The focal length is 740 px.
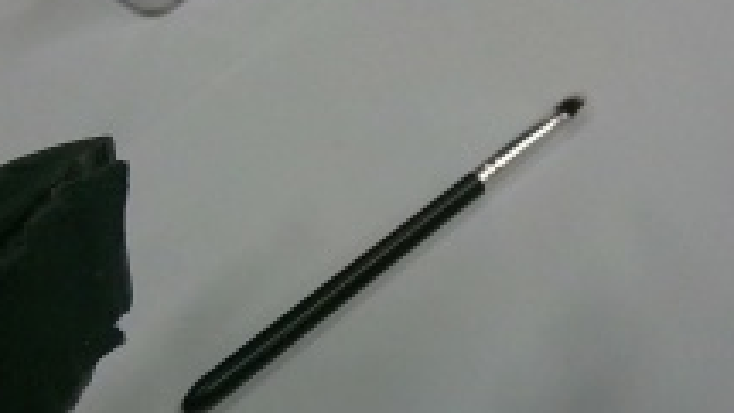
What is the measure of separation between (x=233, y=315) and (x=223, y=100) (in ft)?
0.27

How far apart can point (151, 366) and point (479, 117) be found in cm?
12.6

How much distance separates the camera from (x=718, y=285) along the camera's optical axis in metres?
0.21

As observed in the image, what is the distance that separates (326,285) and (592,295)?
74mm

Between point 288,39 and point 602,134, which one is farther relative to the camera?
point 288,39

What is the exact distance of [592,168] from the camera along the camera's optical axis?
23.2cm

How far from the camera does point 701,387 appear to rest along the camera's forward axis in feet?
0.62

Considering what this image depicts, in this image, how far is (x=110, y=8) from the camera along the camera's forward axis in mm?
284

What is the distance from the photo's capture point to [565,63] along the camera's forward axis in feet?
0.85

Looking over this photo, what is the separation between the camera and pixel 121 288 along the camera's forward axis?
88 mm

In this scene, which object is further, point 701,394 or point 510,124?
point 510,124

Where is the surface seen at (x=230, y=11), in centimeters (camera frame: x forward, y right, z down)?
(28.0, -5.1, -7.4)

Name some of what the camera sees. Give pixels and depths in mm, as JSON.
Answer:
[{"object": "makeup brush", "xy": [380, 254], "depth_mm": 213}]

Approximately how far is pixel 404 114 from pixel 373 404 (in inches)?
3.88

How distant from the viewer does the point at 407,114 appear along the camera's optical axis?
0.813 feet

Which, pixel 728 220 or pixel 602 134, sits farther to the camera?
pixel 602 134

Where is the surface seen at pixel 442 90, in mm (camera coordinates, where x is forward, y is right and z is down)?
(253, 26, -40)

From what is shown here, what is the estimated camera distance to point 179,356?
0.20 meters
